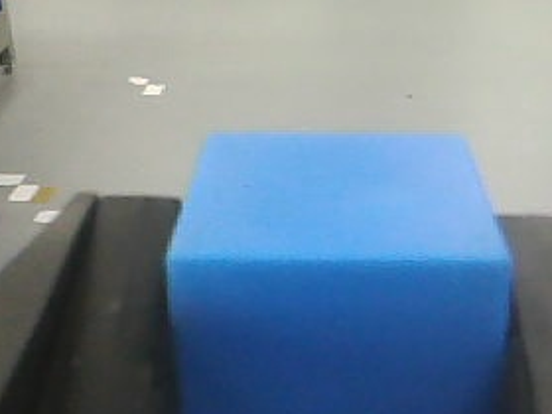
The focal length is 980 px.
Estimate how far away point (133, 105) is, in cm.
246.6
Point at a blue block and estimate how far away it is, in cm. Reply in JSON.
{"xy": [340, 267], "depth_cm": 9.3}
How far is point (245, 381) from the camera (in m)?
0.096
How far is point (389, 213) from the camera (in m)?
0.099
